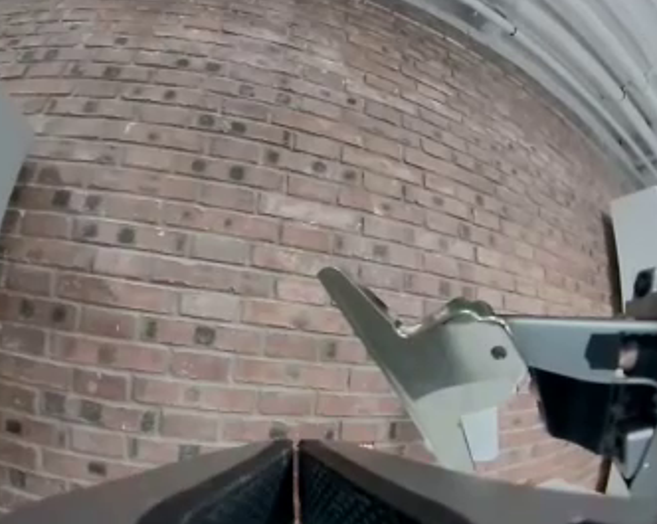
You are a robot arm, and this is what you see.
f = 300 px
Input: Can you estimate how far pixel x=353, y=58 is from pixel x=456, y=58 (meters)? A rough figure will do. Answer in JSON.
Output: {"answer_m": 0.51}
Input: depth of pixel x=353, y=58
Use meters. A rough figure will do. Answer in JSON.
Output: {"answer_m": 0.82}
Input: Please tell me the depth of pixel x=198, y=307 as seen from the camera. Use meters. A rough figure will do. Answer in JSON.
Output: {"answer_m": 0.53}
Input: Between pixel x=84, y=341 and pixel x=246, y=437, how far is it (meters)? A rough figure will do. Answer in JSON.
Output: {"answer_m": 0.37}
Input: So how far away from us is pixel x=76, y=171 in this picture (meters)? A rough figure will do. Answer in JSON.
Output: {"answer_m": 0.49}
Input: What's the distance from my viewpoint to pixel x=456, y=58 (meters)? A rough figure will do. Answer in JSON.
Output: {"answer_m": 1.03}
Input: Depth to pixel x=483, y=147, please. Use meters. A rough figure will do. Answer in JSON.
Output: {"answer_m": 0.94}
